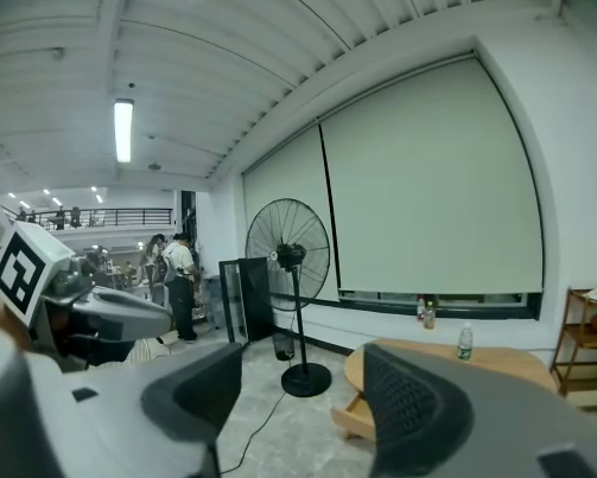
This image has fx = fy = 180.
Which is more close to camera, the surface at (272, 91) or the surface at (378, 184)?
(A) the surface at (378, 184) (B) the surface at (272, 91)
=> (A)
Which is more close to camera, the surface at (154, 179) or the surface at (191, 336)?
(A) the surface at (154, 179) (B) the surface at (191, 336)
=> (B)
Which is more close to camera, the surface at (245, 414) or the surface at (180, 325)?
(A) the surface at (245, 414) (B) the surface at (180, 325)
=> (A)
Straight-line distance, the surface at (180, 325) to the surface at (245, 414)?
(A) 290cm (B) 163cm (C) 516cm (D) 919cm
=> (B)
